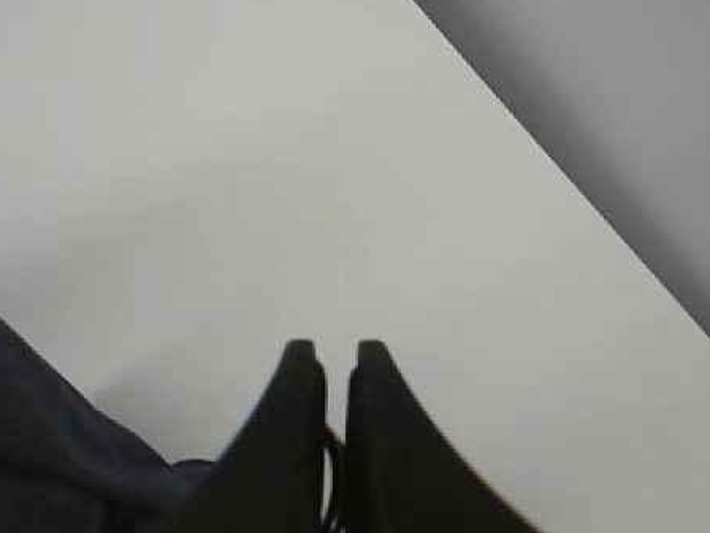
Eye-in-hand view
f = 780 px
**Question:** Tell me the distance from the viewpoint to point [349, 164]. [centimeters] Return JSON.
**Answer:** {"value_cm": 41.7}

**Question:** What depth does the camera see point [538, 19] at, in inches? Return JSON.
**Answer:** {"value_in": 16.6}

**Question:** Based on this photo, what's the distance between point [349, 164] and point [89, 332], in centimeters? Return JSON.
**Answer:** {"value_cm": 15.8}

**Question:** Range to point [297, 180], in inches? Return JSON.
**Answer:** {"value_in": 16.0}

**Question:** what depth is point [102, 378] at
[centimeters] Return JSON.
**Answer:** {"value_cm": 34.9}

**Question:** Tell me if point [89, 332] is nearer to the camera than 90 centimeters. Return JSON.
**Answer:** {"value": true}

